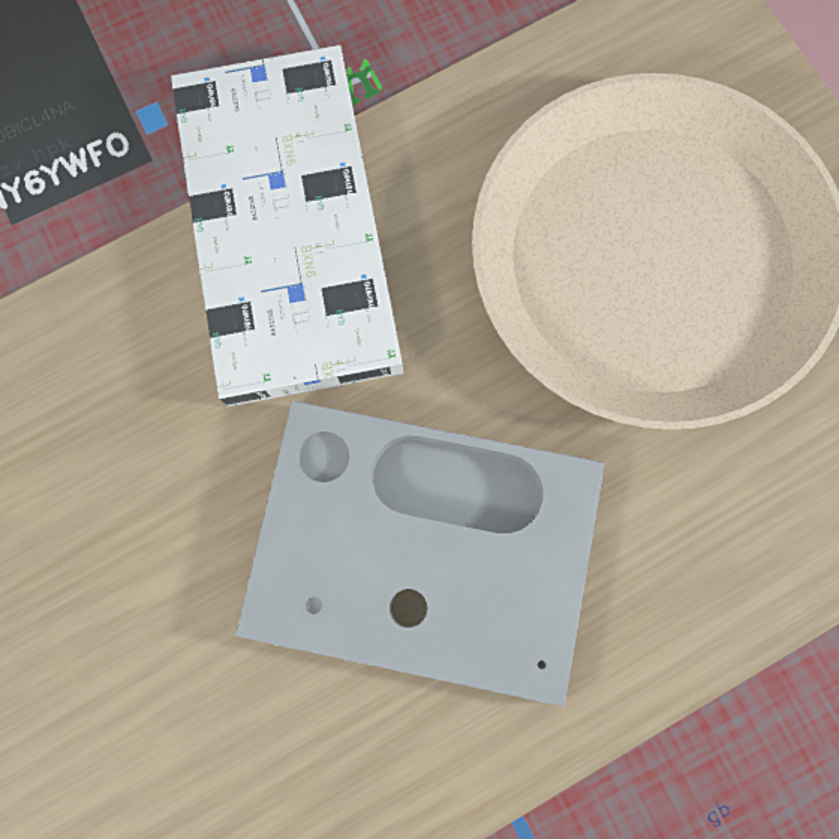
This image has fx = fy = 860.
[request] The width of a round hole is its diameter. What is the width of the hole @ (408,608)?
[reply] 0.8in
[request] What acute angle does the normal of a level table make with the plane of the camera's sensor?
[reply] 79°
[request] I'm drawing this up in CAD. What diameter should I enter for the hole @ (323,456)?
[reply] 1.1in
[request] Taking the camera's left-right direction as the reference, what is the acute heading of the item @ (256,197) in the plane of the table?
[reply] 79°
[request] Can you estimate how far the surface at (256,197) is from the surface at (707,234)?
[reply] 10.3in
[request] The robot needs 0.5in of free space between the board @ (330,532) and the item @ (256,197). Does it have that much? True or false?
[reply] False
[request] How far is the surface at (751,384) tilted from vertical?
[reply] 46°
